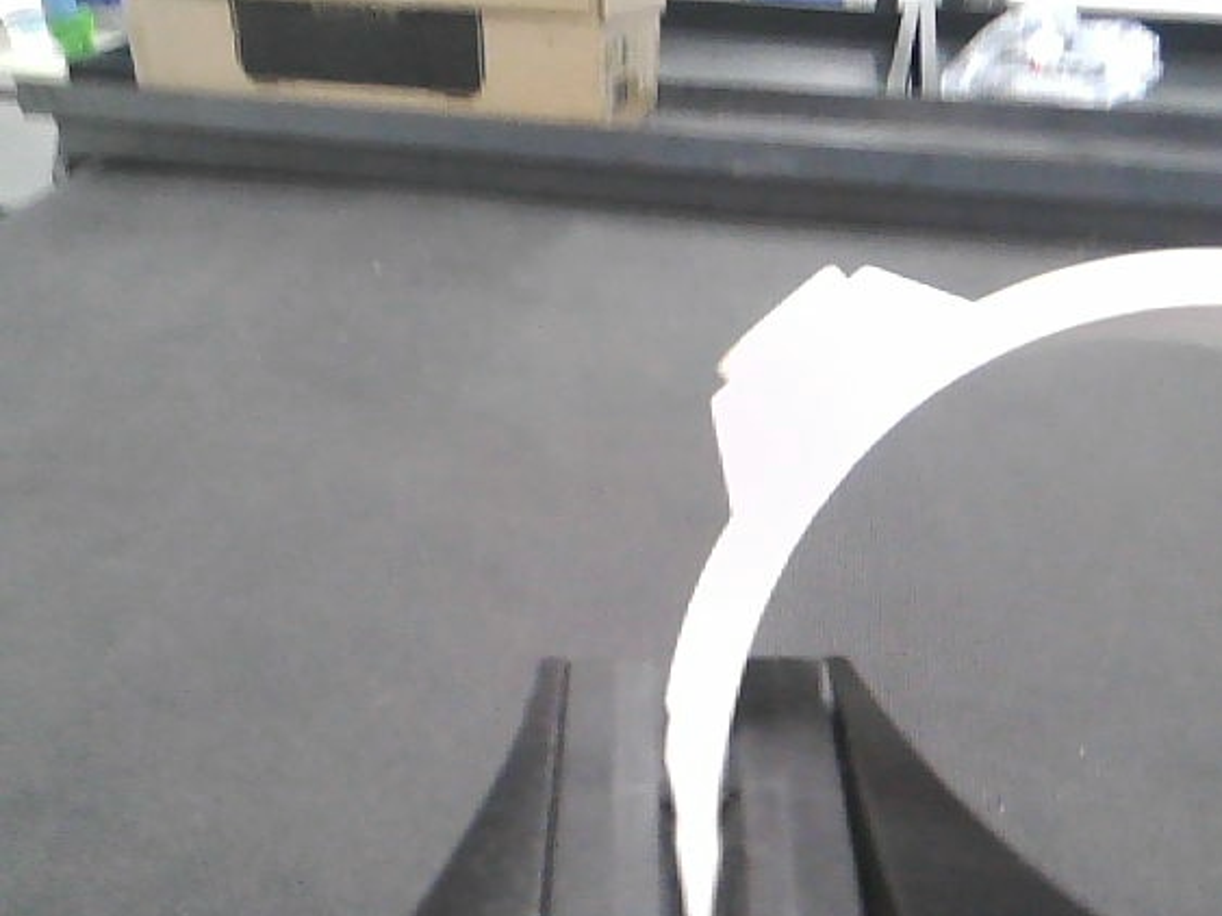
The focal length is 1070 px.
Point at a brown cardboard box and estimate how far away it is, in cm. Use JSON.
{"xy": [387, 35], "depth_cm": 100.5}
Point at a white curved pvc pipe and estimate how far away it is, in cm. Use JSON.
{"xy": [828, 374], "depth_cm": 13.7}
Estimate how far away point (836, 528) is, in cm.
63.3
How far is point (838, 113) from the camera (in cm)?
113.6
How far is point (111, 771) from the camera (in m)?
0.483
